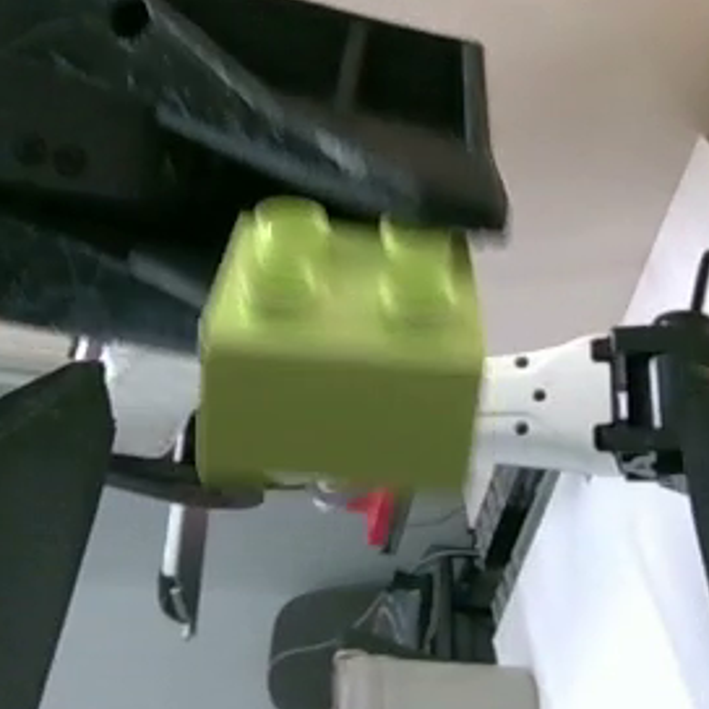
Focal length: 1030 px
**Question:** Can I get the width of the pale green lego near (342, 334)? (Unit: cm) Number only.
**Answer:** 3.1

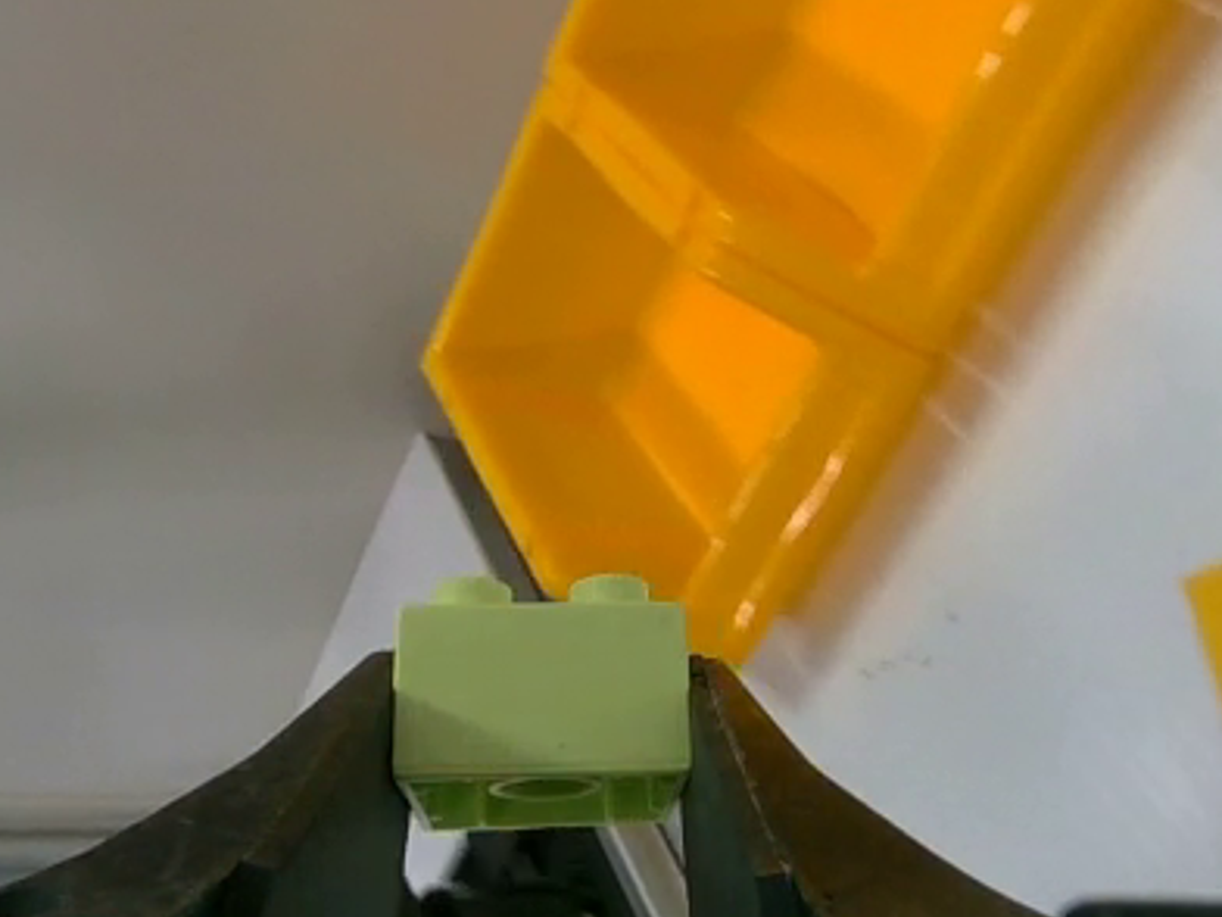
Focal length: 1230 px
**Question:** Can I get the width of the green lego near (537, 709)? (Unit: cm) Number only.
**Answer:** 3.1

